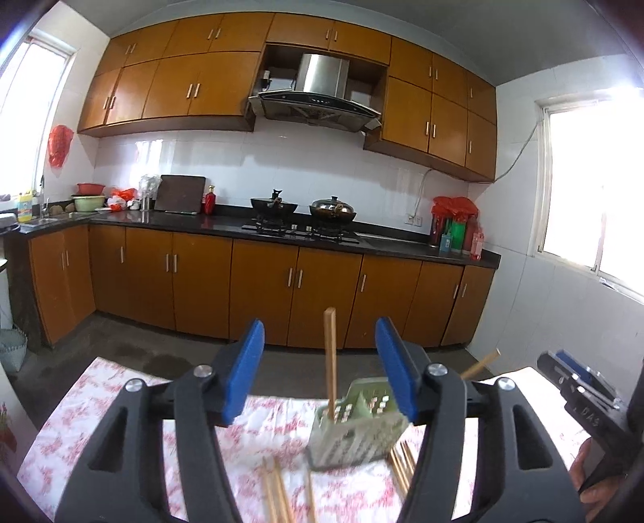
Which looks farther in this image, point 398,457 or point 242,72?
point 242,72

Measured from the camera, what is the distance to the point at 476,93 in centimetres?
145.2

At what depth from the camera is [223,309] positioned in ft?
4.66

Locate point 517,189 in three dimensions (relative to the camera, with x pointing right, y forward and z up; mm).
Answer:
(1541, 1416, 574)

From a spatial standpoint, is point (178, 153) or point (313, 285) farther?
point (178, 153)

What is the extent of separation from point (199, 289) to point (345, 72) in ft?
5.83

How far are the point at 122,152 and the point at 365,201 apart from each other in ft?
7.43

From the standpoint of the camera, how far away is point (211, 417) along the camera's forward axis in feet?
0.20

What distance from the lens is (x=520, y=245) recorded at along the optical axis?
1.40 m

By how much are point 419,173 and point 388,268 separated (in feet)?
3.40

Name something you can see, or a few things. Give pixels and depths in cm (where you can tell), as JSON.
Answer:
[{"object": "pale green perforated utensil holder", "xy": [353, 427], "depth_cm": 23.5}, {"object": "floral tablecloth", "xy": [84, 404]}, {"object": "counter", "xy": [282, 233], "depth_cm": 144.5}]

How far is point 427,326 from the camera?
5.439 ft

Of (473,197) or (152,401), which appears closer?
(152,401)

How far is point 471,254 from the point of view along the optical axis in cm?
171.0

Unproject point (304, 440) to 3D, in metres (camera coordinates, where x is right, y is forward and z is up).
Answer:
(-0.026, 0.325, -0.287)

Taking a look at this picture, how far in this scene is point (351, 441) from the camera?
0.25m

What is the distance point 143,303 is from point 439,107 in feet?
8.36

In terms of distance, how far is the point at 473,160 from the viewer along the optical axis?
1602 mm
